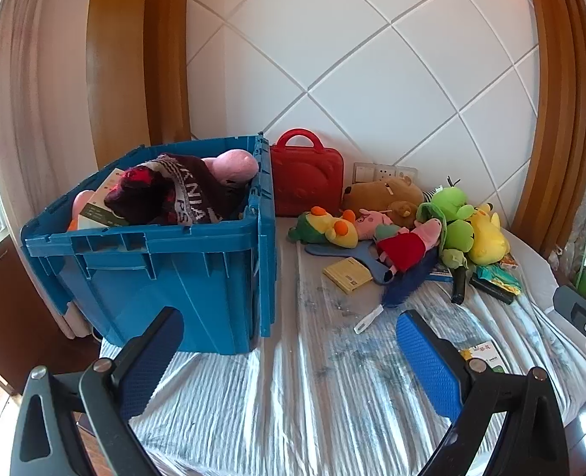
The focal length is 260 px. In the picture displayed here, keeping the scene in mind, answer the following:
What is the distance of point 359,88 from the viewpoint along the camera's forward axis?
0.785 m

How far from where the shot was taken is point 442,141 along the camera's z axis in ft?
2.779

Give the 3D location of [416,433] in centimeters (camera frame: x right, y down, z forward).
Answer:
(20.2, 31.6, 29.8)

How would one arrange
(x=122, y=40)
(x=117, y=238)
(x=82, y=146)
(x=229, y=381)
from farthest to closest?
1. (x=82, y=146)
2. (x=122, y=40)
3. (x=229, y=381)
4. (x=117, y=238)

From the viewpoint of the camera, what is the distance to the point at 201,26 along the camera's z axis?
673 millimetres

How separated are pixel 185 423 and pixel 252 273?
0.929ft

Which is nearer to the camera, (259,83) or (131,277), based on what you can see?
(131,277)

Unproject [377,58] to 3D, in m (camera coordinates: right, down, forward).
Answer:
(0.297, -0.623, 0.717)

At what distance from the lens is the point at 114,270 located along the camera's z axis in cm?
29.7

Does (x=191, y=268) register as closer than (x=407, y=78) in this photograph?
Yes

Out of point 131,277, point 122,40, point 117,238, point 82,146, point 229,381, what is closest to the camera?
point 117,238

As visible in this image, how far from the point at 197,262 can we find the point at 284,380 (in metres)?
0.263

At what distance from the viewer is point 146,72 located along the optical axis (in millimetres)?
651

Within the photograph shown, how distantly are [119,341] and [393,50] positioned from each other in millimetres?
1150

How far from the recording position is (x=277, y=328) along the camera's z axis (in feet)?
1.649

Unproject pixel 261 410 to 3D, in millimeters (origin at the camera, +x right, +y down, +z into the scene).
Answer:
(-50, 280, 355)

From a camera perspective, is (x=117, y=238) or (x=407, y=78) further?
(x=407, y=78)

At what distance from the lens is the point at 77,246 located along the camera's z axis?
0.850 feet

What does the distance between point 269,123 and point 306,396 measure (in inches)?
33.24

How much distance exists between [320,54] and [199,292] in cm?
83.5

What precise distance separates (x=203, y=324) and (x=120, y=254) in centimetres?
17.6

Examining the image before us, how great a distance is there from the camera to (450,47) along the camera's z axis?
644 millimetres

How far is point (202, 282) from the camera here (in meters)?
0.323
